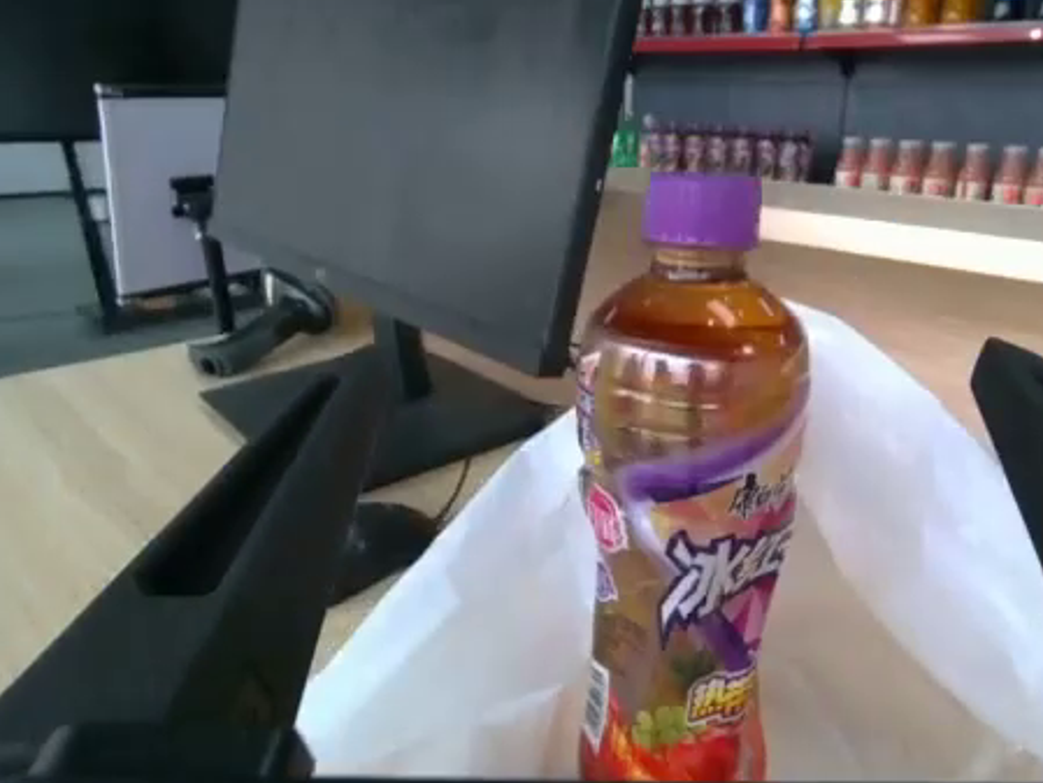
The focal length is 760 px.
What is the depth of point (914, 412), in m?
0.275
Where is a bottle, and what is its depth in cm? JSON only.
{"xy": [688, 516], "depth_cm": 19.4}
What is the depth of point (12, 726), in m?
0.062
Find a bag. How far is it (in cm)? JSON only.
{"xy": [911, 563], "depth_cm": 27.0}
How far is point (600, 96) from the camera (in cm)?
34.9
